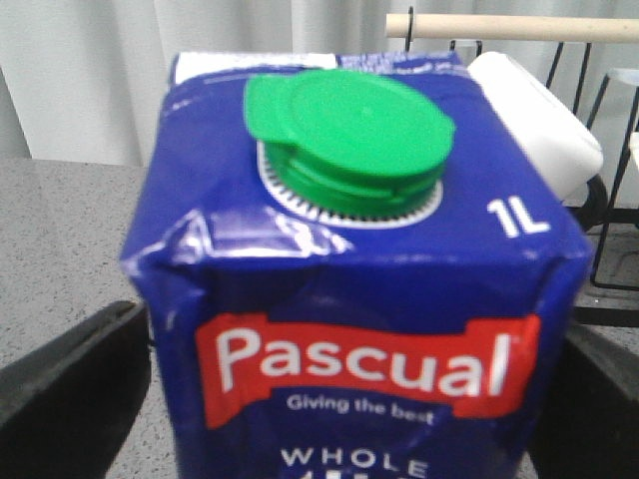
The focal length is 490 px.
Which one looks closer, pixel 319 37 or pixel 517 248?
pixel 517 248

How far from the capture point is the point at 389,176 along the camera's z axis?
7.0cm

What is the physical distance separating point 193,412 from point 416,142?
0.186ft

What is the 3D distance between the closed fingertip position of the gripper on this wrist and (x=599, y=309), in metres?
0.283

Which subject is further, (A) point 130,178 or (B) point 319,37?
(A) point 130,178

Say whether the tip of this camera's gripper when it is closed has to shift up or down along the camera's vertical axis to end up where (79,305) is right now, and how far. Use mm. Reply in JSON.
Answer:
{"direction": "down", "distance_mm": 26}

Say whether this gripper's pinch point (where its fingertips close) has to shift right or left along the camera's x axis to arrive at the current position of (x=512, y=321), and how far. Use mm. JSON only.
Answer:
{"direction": "right", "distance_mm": 31}

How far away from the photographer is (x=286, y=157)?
2.93 inches

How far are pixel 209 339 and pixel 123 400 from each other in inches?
1.60

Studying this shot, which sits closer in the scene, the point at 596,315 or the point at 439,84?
the point at 439,84

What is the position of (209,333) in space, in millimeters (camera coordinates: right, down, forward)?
(-17, 17, 75)

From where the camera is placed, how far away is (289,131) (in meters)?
0.073

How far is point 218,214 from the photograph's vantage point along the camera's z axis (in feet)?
0.247

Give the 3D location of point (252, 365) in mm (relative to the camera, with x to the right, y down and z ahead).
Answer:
(-11, 24, 80)

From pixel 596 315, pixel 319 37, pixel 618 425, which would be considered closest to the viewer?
pixel 618 425

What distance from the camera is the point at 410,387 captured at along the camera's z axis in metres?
0.084

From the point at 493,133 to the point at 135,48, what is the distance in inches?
17.49

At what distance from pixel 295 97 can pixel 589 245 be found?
0.053 m

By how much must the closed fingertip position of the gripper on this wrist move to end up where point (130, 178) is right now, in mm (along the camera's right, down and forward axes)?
(-189, -74, 377)

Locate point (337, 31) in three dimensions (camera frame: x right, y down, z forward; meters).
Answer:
(0.015, -0.164, 0.430)

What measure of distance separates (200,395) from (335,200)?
1.53 inches

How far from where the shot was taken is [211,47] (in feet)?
1.424

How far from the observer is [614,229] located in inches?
16.17

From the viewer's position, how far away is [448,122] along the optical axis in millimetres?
81

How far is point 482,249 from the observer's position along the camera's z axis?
0.075 meters

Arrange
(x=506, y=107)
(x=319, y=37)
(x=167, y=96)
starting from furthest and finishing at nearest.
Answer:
(x=319, y=37)
(x=506, y=107)
(x=167, y=96)
